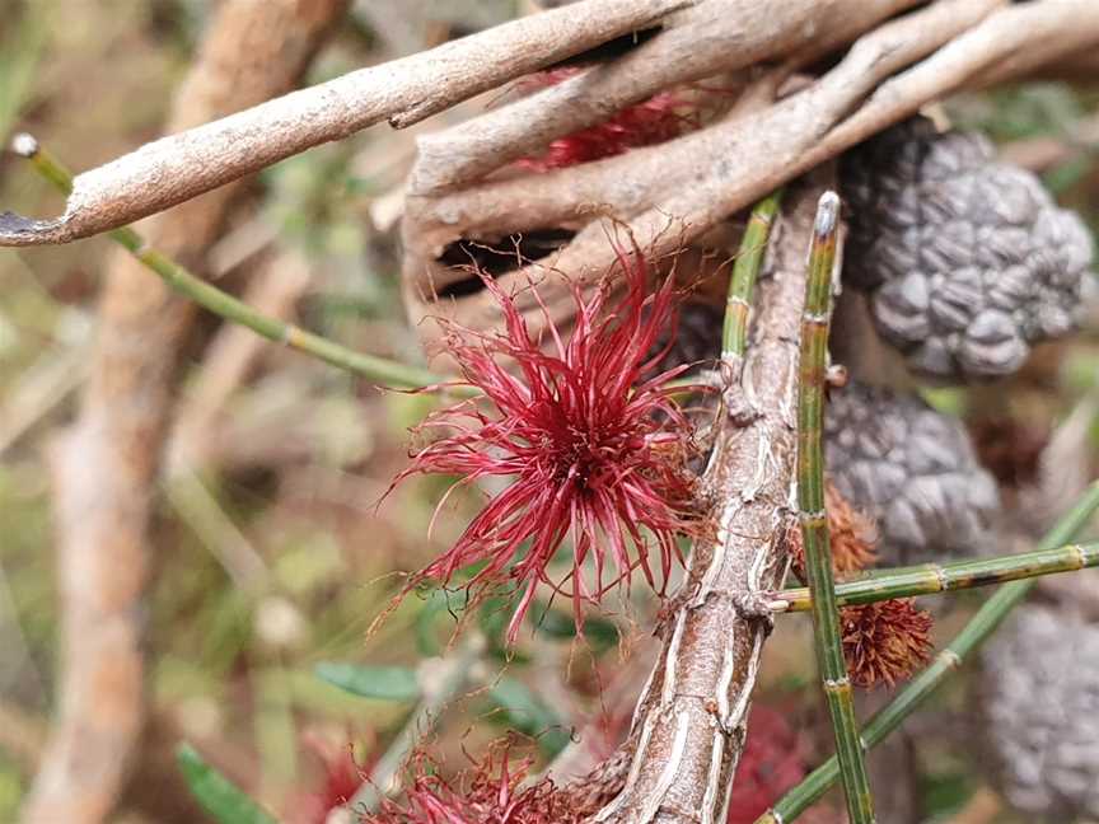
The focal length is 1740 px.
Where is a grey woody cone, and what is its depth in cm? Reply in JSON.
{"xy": [959, 251], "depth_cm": 10.1}
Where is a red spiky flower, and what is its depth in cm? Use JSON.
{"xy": [566, 444], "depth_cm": 9.2}
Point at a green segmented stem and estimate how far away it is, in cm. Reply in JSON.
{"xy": [227, 299], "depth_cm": 10.8}
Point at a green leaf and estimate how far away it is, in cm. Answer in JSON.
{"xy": [372, 680], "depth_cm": 11.9}
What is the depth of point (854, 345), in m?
0.108
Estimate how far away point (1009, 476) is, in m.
0.131
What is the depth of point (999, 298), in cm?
10.1
